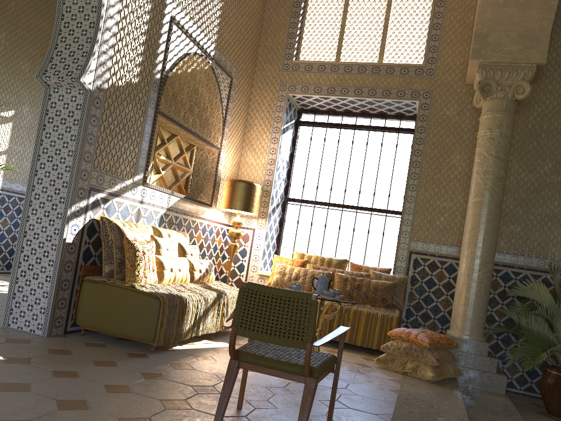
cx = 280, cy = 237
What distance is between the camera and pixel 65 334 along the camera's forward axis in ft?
20.6

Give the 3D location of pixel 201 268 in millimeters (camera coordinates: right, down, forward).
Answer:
(-1305, 506, 7995)

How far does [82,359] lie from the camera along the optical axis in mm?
5236

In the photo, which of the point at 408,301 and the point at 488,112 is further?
the point at 408,301

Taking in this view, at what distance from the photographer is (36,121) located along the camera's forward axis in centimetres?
1168

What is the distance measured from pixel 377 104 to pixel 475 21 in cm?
240

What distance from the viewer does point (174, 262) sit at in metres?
7.22

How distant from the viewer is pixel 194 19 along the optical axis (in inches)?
322

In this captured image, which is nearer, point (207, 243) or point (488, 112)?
point (488, 112)

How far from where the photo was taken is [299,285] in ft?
22.5

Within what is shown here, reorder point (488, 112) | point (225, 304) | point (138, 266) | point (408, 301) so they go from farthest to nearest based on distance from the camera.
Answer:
1. point (408, 301)
2. point (488, 112)
3. point (225, 304)
4. point (138, 266)

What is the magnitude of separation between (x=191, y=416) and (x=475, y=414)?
405cm

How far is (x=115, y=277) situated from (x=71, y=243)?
687mm

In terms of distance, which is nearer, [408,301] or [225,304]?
[225,304]

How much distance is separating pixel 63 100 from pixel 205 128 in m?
3.21

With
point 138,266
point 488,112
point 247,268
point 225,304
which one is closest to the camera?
point 138,266

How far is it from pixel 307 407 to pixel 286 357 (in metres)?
0.45

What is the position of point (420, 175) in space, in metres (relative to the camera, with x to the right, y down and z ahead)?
(2.79, -1.23, 9.67)

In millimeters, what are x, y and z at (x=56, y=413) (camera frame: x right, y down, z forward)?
(-1696, 1330, 3668)

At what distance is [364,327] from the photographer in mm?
8443

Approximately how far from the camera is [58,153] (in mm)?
6117

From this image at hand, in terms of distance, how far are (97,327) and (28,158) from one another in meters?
7.21

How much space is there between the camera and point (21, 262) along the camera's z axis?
6149mm
